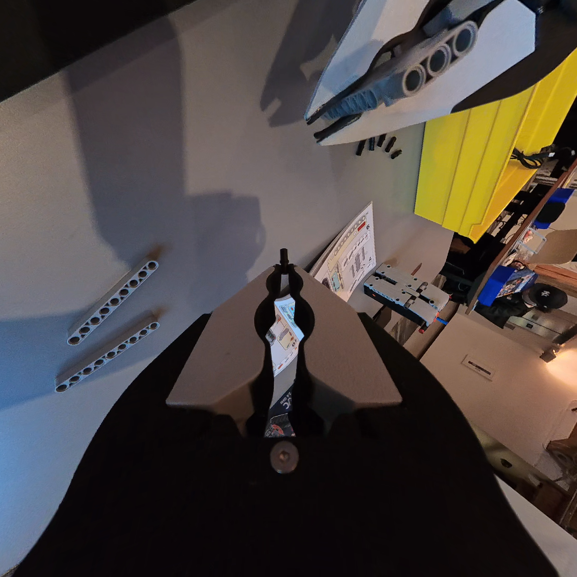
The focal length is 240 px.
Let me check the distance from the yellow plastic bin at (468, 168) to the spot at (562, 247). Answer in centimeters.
237.5 centimetres.
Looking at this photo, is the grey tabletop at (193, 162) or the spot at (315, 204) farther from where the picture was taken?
The spot at (315, 204).
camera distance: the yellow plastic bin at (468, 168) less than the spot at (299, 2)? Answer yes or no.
No.
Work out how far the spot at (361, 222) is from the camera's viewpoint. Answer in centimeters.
31.7 centimetres.
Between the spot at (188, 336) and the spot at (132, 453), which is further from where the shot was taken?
The spot at (188, 336).
